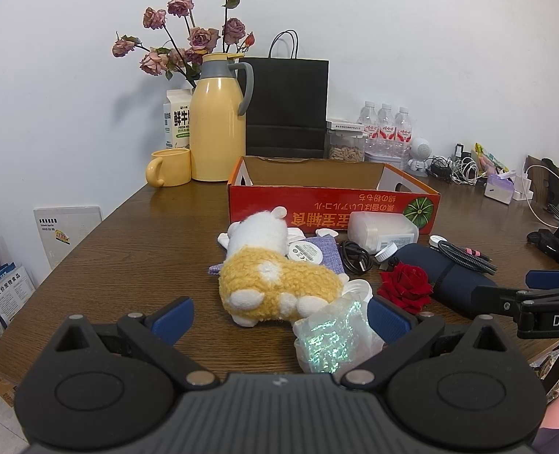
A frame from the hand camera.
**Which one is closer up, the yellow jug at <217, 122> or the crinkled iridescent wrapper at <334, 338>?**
The crinkled iridescent wrapper.

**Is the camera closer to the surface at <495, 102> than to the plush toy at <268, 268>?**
No.

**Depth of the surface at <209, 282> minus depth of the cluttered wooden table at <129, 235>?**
-0.091 metres.

